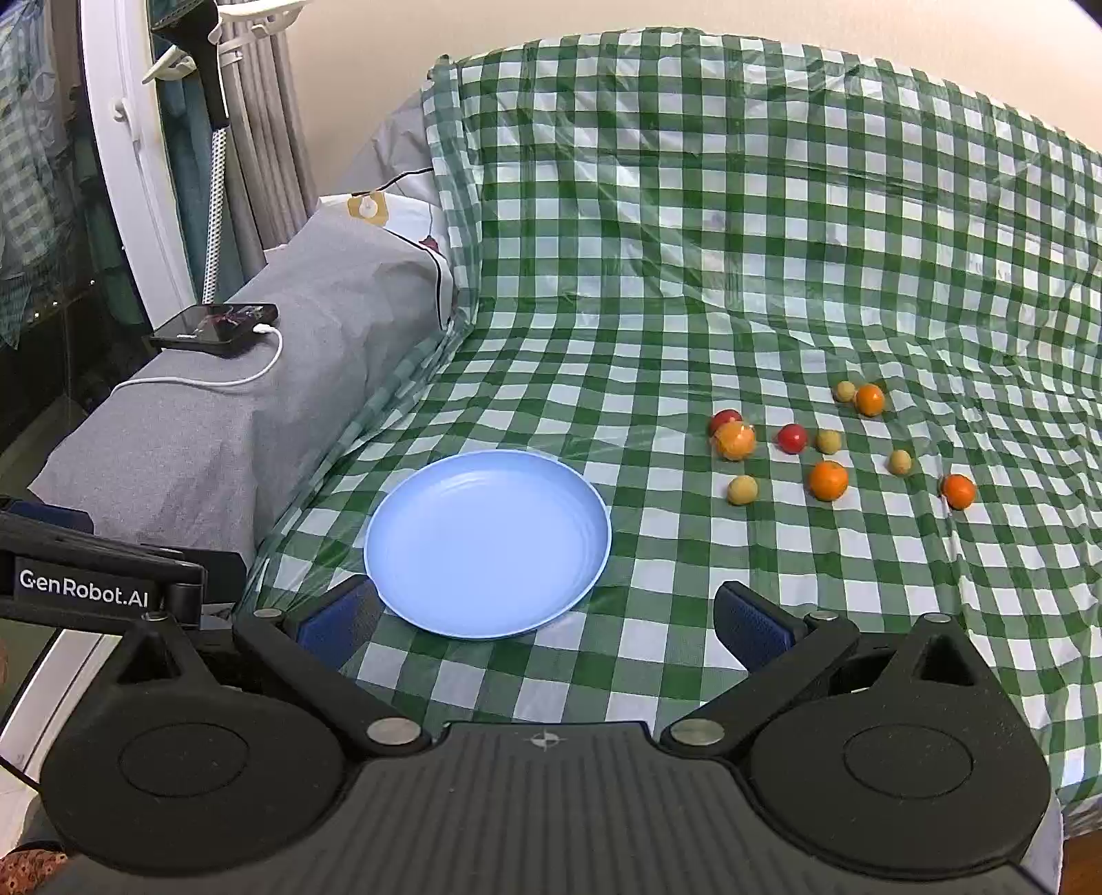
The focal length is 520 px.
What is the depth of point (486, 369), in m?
0.628
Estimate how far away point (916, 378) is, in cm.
54.0
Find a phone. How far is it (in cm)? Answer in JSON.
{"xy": [215, 329], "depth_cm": 40.4}
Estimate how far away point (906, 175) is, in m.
0.508
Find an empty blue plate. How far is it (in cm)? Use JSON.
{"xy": [386, 551], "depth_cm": 40.3}
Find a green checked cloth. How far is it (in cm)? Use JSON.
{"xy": [619, 290], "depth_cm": 68.8}
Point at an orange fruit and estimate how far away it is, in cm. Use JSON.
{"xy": [828, 480], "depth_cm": 42.3}
